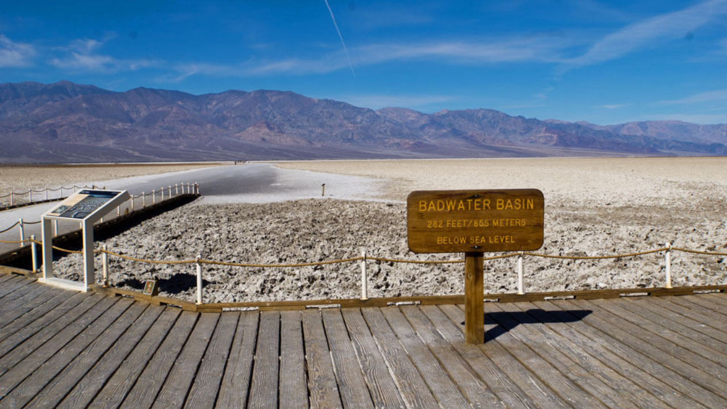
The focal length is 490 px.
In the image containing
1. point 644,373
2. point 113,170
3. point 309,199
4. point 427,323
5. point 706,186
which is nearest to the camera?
point 644,373

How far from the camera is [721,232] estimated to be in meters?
16.0

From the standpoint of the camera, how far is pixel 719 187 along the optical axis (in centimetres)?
3181

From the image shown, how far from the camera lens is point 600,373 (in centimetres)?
455

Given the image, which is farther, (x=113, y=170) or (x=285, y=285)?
(x=113, y=170)

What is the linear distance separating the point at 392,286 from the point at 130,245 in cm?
926

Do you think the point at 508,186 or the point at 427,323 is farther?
the point at 508,186

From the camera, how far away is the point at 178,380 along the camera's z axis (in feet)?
14.6

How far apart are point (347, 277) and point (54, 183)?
39.4 m

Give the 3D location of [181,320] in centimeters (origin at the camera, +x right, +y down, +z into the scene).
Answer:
(-225, 144, 604)

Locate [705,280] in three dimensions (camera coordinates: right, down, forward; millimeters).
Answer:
(7916, 1757, 11305)

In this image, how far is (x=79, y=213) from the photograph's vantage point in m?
7.38

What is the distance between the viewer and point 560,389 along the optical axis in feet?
13.9

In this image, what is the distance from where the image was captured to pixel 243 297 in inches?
441

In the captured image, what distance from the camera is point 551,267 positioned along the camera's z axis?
12523 millimetres

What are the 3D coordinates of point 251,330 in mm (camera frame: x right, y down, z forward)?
(-1305, 1470, 5676)

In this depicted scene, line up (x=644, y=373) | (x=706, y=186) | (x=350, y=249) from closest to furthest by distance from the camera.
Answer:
(x=644, y=373) → (x=350, y=249) → (x=706, y=186)

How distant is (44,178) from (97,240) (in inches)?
1667

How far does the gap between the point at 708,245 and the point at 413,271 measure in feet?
29.3

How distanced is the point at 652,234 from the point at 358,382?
572 inches

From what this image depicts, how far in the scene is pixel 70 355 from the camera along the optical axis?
5.00 m

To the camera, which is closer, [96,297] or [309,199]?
[96,297]

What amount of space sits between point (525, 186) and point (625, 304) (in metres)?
30.9
